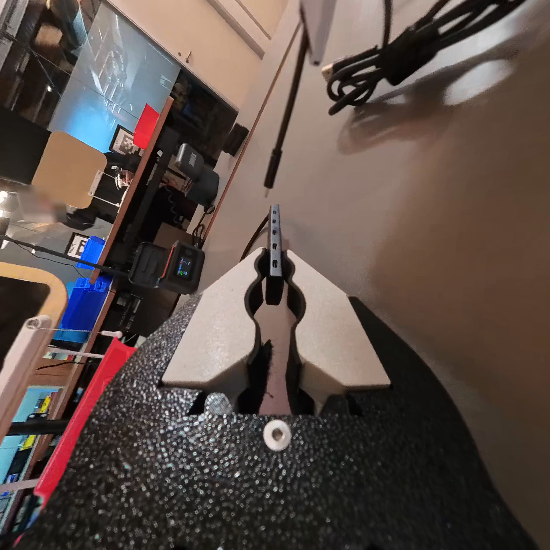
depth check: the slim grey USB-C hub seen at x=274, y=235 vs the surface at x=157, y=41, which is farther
surface at x=157, y=41
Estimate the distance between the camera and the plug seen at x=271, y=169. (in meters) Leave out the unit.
0.20
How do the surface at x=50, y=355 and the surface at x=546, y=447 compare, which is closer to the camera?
surface at x=546, y=447
